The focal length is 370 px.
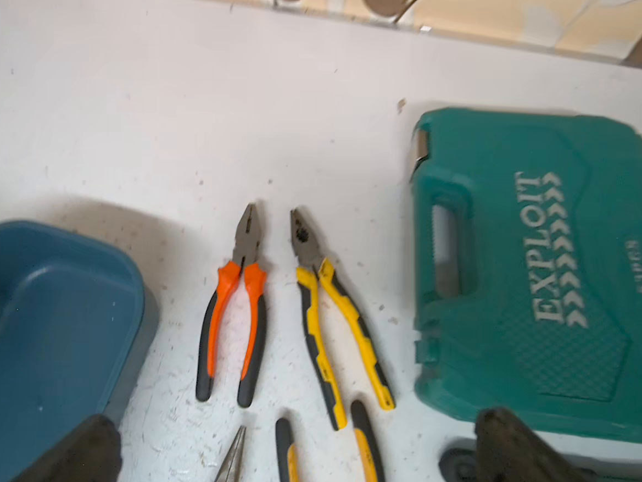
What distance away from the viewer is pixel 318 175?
1.253 ft

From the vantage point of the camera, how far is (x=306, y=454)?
11.48 inches

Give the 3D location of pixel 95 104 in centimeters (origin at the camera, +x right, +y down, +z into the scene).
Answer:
(-26.5, -14.9, 40.4)

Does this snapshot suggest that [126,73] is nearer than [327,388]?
No

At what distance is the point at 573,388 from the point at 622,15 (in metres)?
0.39

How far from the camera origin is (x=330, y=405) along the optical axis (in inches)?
11.50

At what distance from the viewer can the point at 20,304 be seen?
31.3cm

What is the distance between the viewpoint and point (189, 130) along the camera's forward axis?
1.298 ft

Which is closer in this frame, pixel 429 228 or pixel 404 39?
pixel 429 228

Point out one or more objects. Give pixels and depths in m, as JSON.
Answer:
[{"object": "combination pliers", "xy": [255, 315], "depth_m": 0.310}]

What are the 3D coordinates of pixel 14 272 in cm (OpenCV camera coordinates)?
(-27.2, 2.6, 30.4)

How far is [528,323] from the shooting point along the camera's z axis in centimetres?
28.1

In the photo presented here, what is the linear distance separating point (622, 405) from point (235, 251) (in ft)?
0.97

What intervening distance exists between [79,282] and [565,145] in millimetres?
448

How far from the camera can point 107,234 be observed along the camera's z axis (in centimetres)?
34.6

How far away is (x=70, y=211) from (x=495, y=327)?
1.297ft

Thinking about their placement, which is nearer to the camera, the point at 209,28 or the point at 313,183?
the point at 313,183

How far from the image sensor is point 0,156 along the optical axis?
373mm
